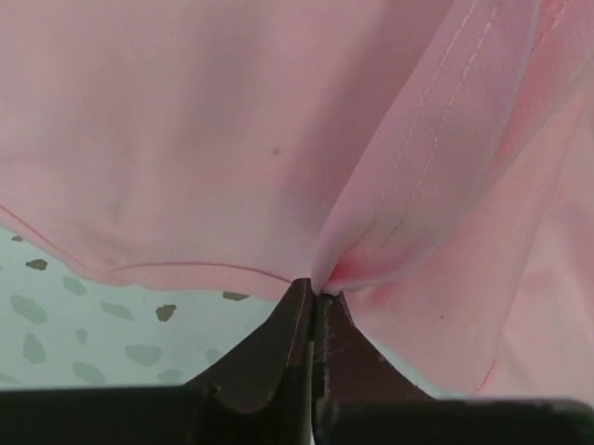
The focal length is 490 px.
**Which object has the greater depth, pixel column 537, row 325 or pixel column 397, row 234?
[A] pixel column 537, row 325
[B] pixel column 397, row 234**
[A]

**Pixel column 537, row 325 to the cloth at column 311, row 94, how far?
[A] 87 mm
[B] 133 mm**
[B]

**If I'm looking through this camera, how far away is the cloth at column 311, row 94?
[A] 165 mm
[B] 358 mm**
[A]

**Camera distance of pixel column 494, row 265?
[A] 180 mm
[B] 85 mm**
[A]

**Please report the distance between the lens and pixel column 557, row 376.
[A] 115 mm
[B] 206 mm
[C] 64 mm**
[B]

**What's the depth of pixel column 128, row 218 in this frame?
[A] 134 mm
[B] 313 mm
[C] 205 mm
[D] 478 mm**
[C]

